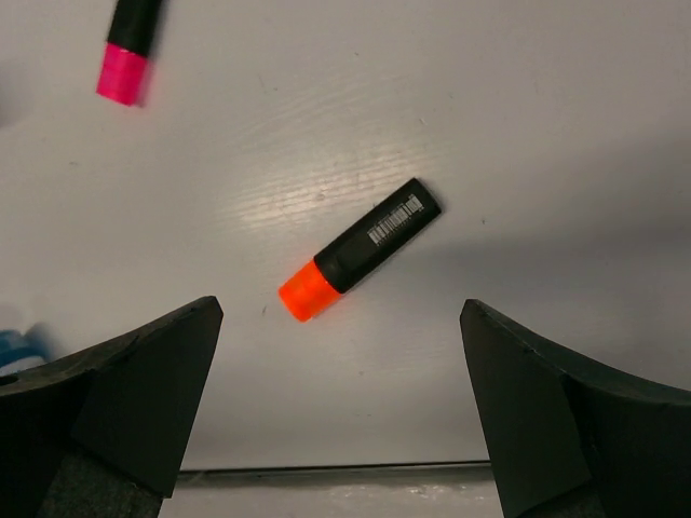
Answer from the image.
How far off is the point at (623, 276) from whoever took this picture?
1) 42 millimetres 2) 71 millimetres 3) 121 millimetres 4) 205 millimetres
4)
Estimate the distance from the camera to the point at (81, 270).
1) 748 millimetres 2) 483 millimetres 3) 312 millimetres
3)
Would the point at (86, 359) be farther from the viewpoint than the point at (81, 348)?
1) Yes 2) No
2)
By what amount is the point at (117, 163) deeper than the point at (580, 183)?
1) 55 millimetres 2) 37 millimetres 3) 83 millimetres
3)
